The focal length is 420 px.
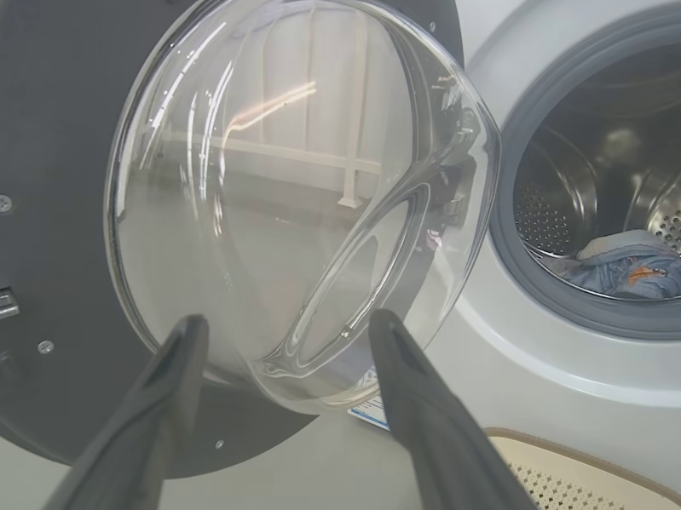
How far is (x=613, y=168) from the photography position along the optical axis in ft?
2.479

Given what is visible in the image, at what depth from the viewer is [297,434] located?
2.240ft

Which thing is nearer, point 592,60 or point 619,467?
point 592,60

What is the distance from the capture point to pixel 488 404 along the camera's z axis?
585 mm

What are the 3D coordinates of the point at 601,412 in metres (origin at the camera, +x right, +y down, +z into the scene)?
(0.323, 0.196, 0.523)

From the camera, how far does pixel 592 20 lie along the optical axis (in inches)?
16.52

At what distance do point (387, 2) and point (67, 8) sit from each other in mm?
217

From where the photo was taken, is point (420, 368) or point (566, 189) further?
point (566, 189)

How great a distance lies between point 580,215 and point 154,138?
79.4 cm

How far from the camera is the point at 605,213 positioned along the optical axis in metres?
0.773

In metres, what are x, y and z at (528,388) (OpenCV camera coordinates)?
(0.247, 0.176, 0.552)

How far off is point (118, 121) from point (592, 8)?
0.445 meters

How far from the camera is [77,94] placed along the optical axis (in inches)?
6.83

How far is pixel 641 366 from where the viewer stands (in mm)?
505

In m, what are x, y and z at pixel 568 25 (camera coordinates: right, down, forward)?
(0.223, -0.224, 0.427)

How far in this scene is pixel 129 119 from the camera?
192 millimetres

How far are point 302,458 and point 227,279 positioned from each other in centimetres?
50.8

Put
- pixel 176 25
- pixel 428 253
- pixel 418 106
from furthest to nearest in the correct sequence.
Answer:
pixel 428 253
pixel 418 106
pixel 176 25

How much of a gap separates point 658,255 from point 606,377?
173 millimetres

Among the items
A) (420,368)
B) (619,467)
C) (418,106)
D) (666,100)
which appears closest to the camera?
(420,368)

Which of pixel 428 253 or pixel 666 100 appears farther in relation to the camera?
pixel 666 100

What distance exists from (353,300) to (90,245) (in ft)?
0.753

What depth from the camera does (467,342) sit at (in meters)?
0.567
